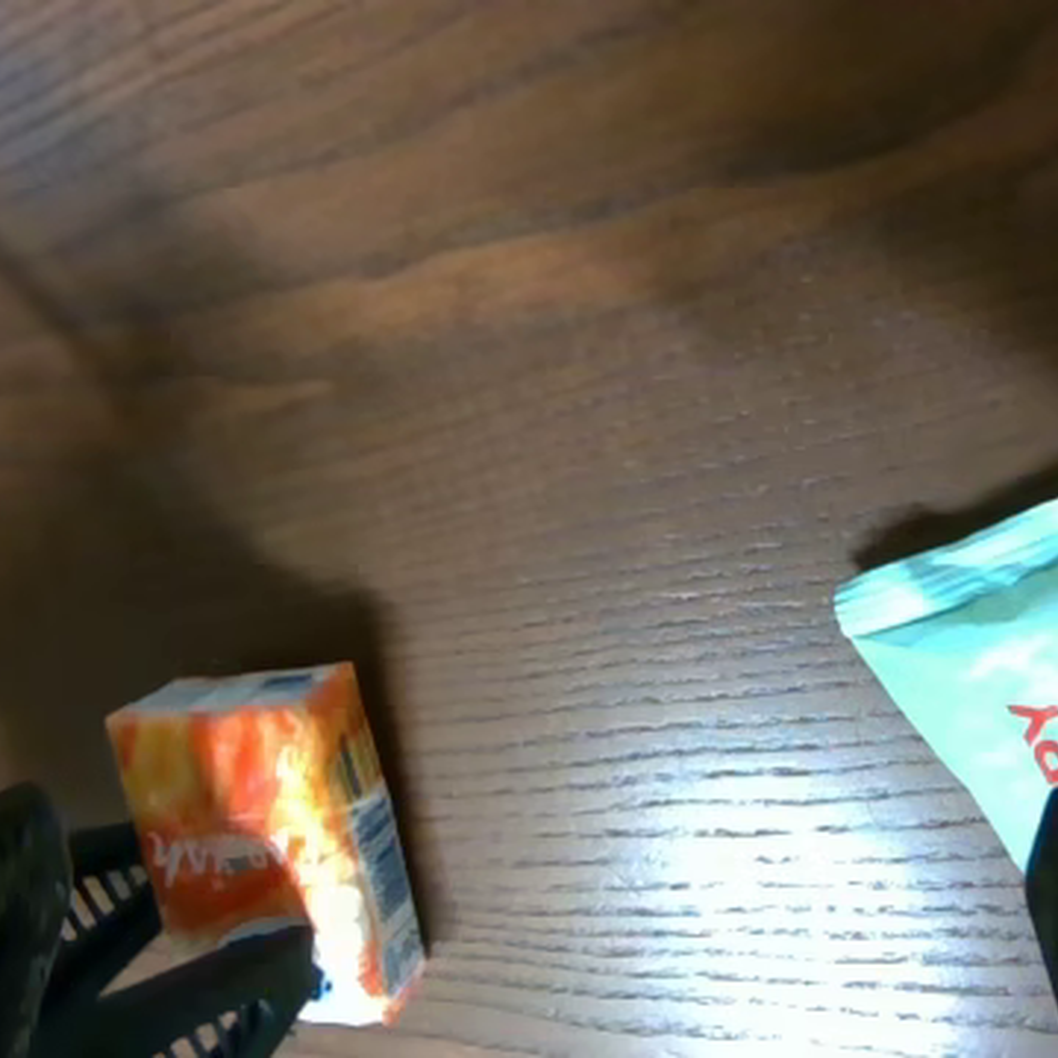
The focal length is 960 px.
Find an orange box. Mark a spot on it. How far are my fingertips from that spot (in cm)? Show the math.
Where the fingertips would meet: pixel (535, 875), depth ≈ 9.5 cm
Orange box: pixel (248, 774), depth ≈ 19.8 cm
Ahead = object depth - fingertip depth = 19.8 - 9.5 = 10.3 cm
Right of the fingertips ≈ -6.0 cm
Down from the fingertips ≈ 1.7 cm
Straight-line distance = sqrt(ahead^2 + right^2 + down^2) = sqrt(10.3^2 + (-6.0)^2 + 1.7^2) = 12.0 cm
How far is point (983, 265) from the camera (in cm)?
15.6
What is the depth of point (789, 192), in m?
0.17
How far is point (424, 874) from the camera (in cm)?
21.8
